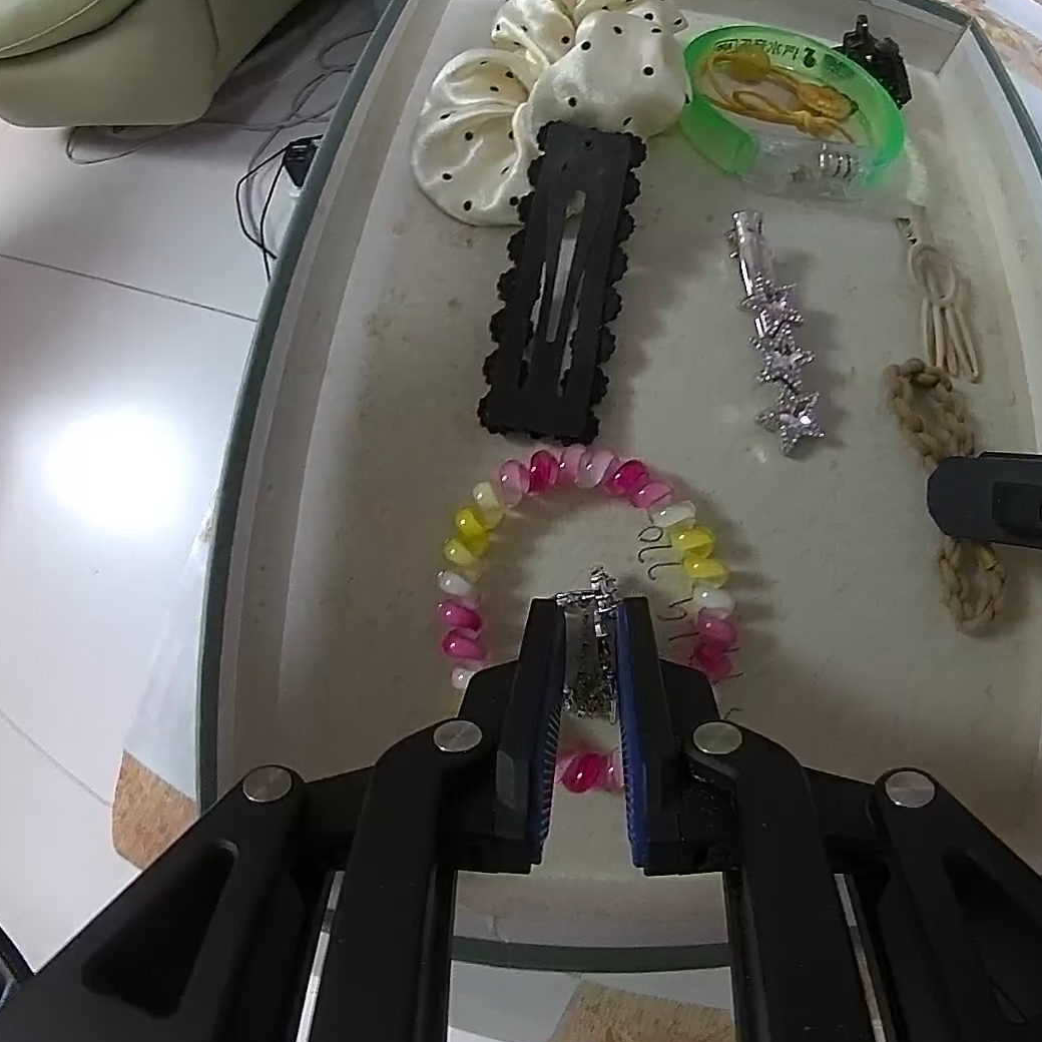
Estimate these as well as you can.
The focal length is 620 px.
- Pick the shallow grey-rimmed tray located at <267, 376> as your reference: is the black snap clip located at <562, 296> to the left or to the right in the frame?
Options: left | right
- right
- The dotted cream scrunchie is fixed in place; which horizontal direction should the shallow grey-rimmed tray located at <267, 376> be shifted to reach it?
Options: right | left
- right
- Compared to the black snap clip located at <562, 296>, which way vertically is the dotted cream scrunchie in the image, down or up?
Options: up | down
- up
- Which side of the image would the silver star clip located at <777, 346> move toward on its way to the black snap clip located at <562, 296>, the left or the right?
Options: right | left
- left
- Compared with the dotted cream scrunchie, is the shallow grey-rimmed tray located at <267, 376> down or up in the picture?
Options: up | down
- down
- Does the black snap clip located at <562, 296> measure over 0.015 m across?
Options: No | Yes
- Yes
